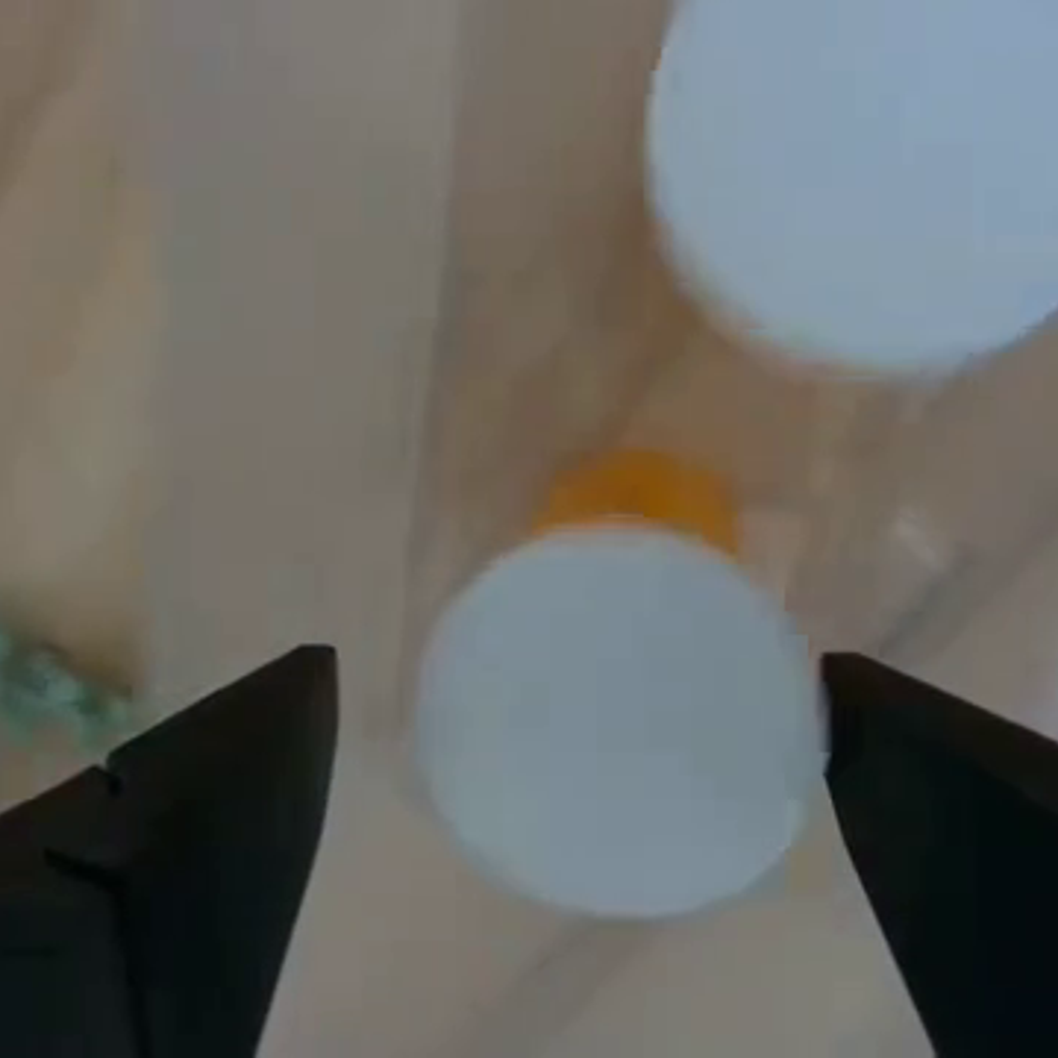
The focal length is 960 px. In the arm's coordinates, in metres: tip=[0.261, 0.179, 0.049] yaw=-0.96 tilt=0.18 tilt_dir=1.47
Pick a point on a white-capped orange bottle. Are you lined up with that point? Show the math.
White-capped orange bottle: pixel (615, 715)
Where the gripper would land: (597, 703)
Error right in the image ≈ 0.003 m
Error up in the image ≈ 0.015 m
Image right, in the arm's axes = (cos(yaw), sin(yaw)) = (cos(-0.96), sin(-0.96)) = (0.574, -0.819)
Image up, in the arm's axes = (-sin(yaw), cos(yaw)) = (0.819, 0.574)
Move = error right * image right + error up * image up = 0.003 * (0.574, -0.819) + 0.015 * (0.819, 0.574) = (0.014, 0.006) m
Target = tip + move = (0.261, 0.179) + (0.014, 0.006) = (0.275, 0.185) m
Length of the move = sqrt(0.014^2 + 0.006^2) = 0.015 m
Lined up (within 0.02 m)? 0.015 < 0.02, so yes
